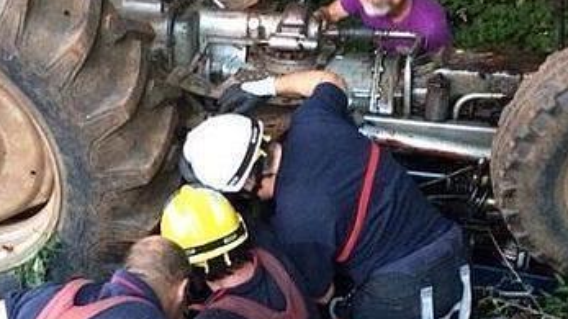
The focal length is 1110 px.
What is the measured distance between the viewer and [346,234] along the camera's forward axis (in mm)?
3806

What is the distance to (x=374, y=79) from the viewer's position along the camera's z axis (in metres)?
4.06

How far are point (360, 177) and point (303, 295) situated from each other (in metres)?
0.44

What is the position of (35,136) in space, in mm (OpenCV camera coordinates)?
(-838, -77, 3739)

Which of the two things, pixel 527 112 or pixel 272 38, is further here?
pixel 272 38

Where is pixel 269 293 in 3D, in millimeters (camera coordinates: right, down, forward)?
(-48, 436, 3621)

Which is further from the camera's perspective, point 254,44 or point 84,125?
point 254,44

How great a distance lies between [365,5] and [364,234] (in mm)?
1278

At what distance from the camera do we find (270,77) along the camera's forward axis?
13.4 ft

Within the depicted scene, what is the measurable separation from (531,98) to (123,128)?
1.25 m

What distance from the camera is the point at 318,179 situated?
148 inches

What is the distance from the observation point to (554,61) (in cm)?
343

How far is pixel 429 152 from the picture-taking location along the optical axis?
392cm

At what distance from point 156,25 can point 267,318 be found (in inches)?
50.6

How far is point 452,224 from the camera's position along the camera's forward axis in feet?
13.1

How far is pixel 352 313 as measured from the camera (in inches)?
156

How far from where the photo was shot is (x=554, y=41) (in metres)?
6.11

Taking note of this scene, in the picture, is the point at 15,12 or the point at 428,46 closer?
the point at 15,12

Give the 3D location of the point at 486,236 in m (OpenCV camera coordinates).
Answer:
(0.77, 0.29, 4.26)

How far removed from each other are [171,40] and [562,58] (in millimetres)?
1525

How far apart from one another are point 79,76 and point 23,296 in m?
0.68
